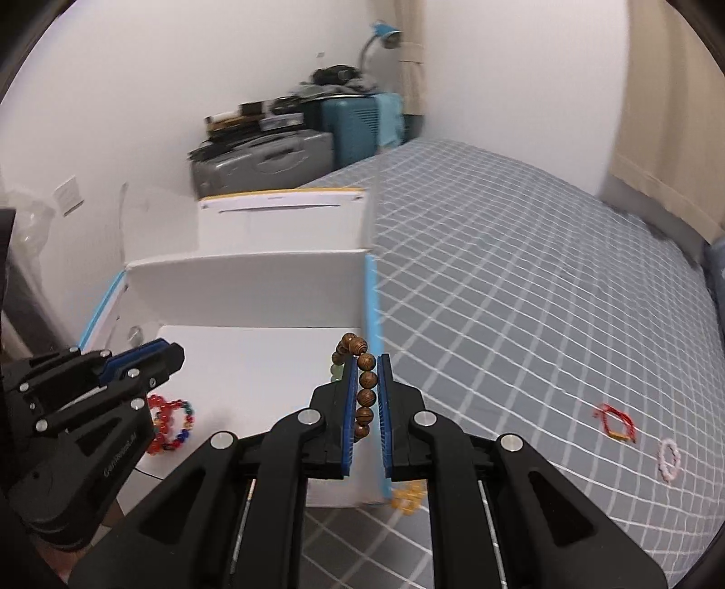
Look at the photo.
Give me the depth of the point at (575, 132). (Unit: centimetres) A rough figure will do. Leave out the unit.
71
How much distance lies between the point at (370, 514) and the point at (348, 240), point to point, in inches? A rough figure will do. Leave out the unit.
17
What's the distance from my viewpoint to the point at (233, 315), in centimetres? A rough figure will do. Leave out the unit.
34
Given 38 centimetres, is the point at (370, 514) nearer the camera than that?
yes
